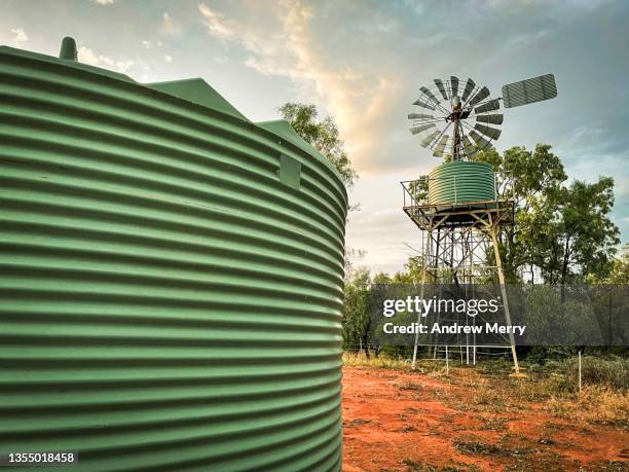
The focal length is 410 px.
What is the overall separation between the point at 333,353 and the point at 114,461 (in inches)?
63.8

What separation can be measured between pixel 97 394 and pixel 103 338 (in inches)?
8.2

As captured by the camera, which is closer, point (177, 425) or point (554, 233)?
point (177, 425)

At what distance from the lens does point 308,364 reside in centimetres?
249

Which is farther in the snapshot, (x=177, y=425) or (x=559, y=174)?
(x=559, y=174)

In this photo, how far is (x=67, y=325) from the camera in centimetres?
154

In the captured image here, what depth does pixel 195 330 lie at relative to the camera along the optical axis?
1840 millimetres

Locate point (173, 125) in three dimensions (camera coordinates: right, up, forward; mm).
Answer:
(-661, 514, 1921)

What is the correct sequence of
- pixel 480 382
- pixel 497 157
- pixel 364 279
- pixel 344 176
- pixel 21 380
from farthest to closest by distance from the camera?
1. pixel 364 279
2. pixel 497 157
3. pixel 344 176
4. pixel 480 382
5. pixel 21 380

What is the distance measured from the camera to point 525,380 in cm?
1455

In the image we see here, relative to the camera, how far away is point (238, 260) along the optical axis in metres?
2.07

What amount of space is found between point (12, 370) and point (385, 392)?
1213 centimetres

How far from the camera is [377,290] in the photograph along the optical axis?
2845 cm

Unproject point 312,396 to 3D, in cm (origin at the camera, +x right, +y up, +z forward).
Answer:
(-1, -98, 252)

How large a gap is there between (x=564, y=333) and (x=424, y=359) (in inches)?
274

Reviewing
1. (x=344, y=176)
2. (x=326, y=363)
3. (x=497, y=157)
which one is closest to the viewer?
(x=326, y=363)

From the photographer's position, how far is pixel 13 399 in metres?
1.46

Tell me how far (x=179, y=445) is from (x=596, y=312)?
24.7 metres

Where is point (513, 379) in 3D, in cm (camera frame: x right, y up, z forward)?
(721, -521, 1489)

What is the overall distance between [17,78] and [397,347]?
24.6 m

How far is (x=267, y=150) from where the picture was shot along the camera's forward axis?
2.31 m

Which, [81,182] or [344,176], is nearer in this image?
[81,182]

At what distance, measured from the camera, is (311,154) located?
2.70m
